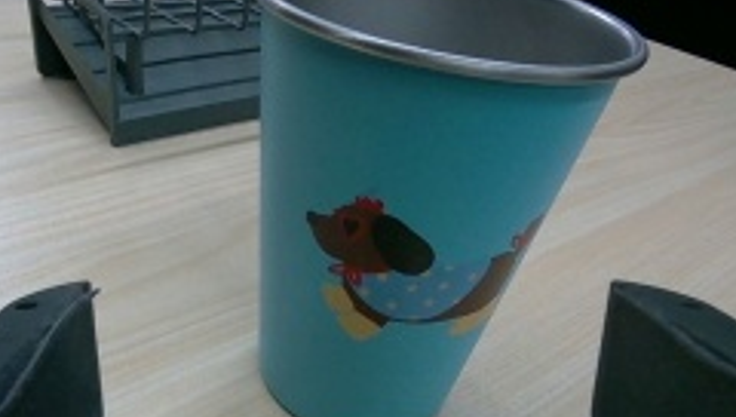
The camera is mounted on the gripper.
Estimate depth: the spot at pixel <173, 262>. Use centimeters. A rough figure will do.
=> 24
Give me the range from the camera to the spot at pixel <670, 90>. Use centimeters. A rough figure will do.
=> 54
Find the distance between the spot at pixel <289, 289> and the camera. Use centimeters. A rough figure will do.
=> 17
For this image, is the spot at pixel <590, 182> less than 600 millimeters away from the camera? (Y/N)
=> Y
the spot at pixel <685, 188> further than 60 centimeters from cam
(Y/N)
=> N
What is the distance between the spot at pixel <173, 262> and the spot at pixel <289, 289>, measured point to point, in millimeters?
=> 89
